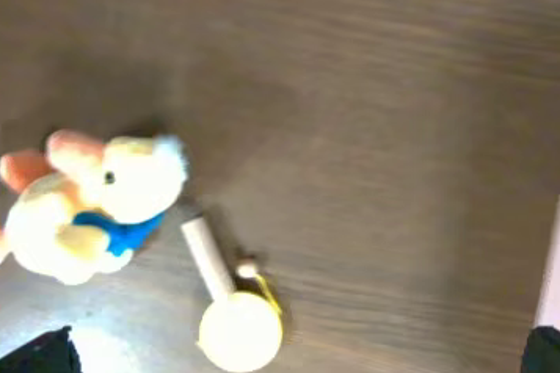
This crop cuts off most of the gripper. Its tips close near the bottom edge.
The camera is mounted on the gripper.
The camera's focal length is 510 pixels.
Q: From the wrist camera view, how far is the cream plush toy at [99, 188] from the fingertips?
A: approx 218 mm
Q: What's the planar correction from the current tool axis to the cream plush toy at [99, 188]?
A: left by 113 mm, then down by 57 mm
